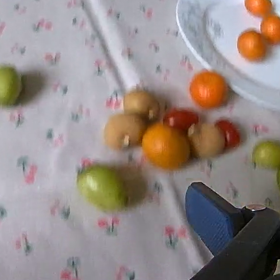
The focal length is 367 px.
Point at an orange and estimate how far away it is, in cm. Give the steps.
Location: (166, 146)
Opposite edges: (157, 167), (175, 129)
Size in pixels = √((175 - 157)² + (167 - 129)²) = 42 px
Physical size ≈ 2.9 cm
Distance = focal length × physical size / size in pixels = 367 × 2.9 / 42 = 25.3 cm
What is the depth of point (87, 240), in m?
0.218
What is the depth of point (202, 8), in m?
0.375
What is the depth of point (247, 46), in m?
0.323
